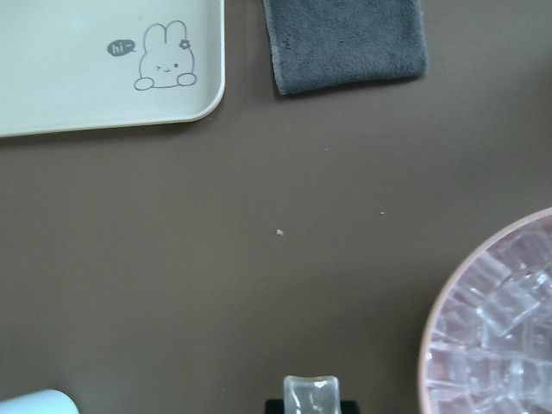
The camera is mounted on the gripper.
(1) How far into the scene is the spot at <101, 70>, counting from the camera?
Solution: about 0.38 meters
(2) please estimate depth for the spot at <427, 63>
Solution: about 0.31 meters
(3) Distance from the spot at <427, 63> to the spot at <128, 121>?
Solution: about 0.26 meters
